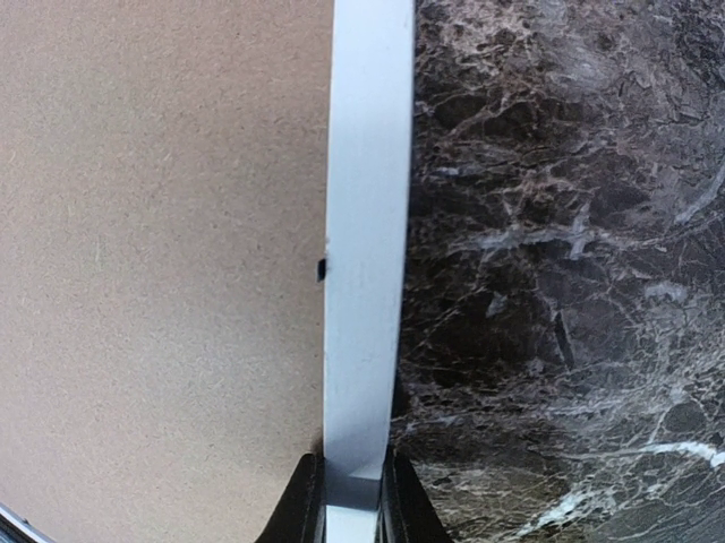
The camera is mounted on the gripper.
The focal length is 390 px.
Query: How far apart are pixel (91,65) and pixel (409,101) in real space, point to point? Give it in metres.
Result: Close to 0.08 metres.
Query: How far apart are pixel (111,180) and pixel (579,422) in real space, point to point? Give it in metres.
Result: Close to 0.14 metres.
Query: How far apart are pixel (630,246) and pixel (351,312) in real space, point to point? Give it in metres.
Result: Close to 0.07 metres.
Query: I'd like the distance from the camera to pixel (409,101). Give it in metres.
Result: The depth is 0.07 metres.
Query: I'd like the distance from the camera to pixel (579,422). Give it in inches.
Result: It's about 4 inches away.
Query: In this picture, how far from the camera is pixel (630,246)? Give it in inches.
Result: Somewhere near 3 inches.
